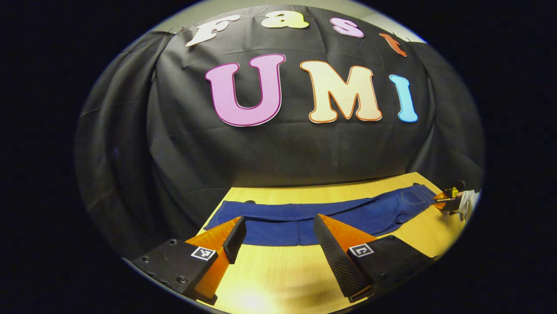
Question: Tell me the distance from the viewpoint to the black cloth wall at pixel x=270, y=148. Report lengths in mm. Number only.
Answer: 508

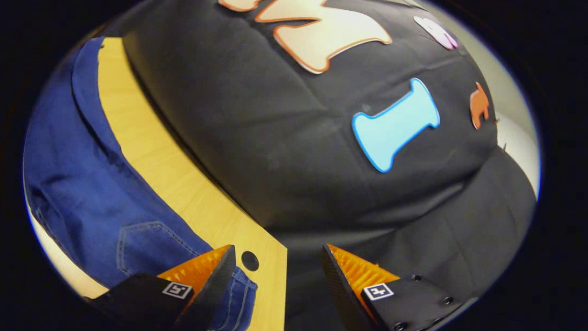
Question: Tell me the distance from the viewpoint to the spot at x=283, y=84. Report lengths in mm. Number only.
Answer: 341

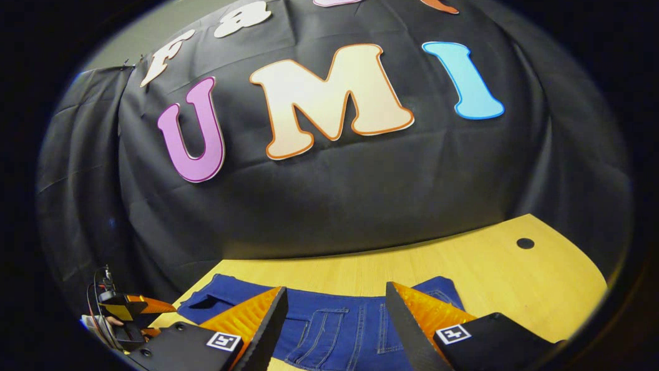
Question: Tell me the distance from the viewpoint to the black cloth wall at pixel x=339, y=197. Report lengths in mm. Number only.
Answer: 504

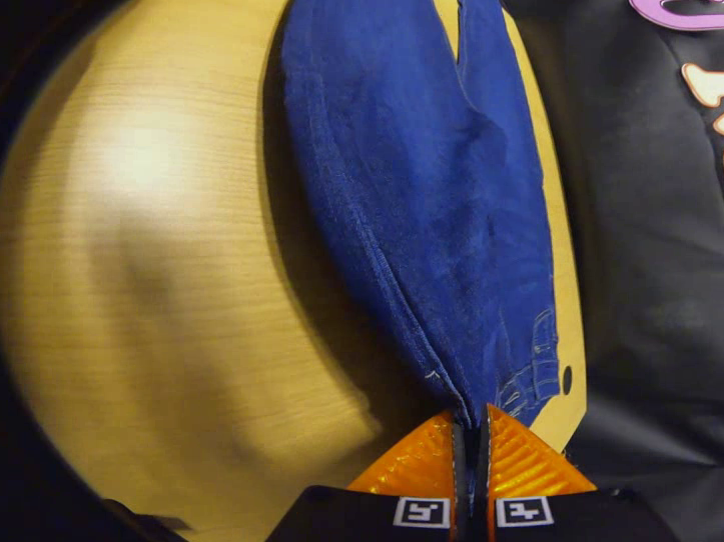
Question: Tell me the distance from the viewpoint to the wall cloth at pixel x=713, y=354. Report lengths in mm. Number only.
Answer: 304

